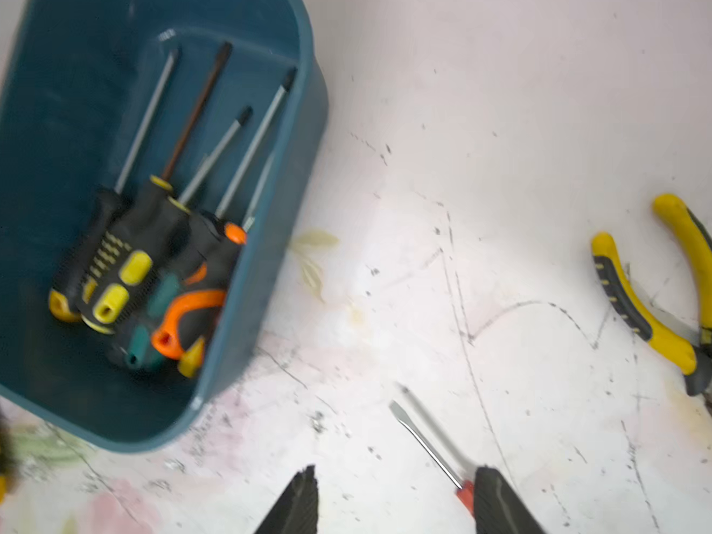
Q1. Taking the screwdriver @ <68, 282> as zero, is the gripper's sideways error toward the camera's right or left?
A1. Right

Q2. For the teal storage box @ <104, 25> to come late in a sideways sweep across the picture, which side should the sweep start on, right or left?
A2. Right

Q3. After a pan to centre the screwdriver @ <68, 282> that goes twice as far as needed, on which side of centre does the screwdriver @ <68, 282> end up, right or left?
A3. Right

